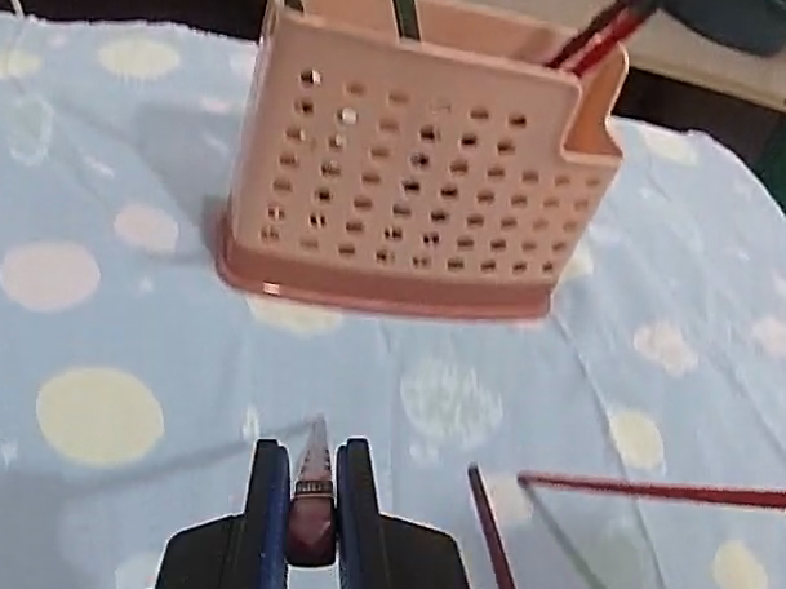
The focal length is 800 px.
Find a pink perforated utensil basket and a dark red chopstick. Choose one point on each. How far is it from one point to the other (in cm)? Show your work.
Pink perforated utensil basket: at (442, 171), depth ≈ 35.6 cm
Dark red chopstick: at (714, 497), depth ≈ 34.2 cm
Gap across the image ≈ 21.0 cm
Depth gap = 35.6 - 34.2 = 1.4 cm
Total distance = √(gap across the image² + depth gap²) = √(21.0² + 1.4²) = 21.0 cm
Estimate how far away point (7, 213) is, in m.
0.396
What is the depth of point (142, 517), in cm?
28.6
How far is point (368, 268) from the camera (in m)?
0.390
